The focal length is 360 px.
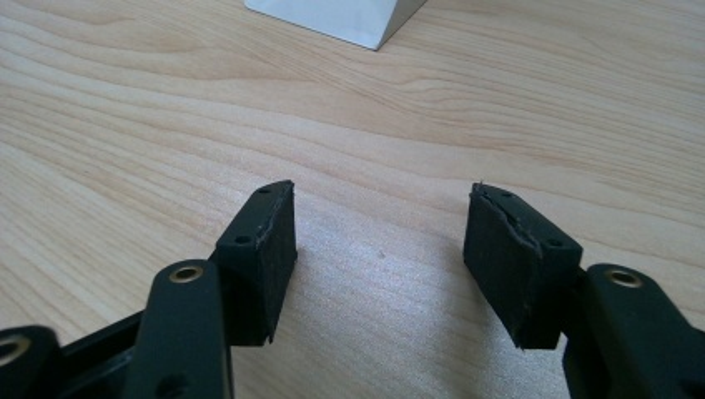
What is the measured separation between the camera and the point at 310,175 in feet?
0.41

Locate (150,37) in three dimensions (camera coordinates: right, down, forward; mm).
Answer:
(-96, -77, 171)

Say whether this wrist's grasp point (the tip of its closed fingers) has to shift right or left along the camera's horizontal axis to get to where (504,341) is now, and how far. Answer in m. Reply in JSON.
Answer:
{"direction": "right", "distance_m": 0.031}

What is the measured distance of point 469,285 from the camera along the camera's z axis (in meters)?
0.10

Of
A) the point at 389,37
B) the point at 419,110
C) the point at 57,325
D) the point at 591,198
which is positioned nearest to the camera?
the point at 57,325

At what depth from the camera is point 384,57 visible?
0.17 metres

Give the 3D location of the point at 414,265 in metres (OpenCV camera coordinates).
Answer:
(0.018, 0.019, 0.106)

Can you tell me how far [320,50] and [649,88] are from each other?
14.5cm

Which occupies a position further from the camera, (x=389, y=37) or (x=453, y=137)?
(x=389, y=37)

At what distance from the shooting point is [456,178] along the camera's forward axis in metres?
0.12

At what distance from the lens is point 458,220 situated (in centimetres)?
11.5

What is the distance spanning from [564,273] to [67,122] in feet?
0.56

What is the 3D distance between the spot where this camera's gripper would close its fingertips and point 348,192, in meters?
0.02

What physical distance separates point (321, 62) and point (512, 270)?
0.13 metres

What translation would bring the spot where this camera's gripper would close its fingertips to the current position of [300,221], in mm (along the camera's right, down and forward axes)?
(-25, 1, 2)

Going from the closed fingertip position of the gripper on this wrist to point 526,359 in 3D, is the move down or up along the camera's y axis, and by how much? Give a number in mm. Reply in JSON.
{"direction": "down", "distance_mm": 34}

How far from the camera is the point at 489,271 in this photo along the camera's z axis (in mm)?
81

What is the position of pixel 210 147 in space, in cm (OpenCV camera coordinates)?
(-5.1, -1.9, 13.1)

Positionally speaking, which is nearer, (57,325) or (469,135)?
(57,325)

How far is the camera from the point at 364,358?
0.299 ft

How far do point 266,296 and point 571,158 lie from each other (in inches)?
4.68

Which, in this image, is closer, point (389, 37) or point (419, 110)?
point (419, 110)

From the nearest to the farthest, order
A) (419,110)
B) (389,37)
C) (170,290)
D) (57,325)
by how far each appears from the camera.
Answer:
(170,290) → (57,325) → (419,110) → (389,37)

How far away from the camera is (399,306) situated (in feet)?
0.32

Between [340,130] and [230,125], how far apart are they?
1.65 inches

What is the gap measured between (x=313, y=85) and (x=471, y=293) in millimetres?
103

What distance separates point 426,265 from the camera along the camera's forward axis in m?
0.11
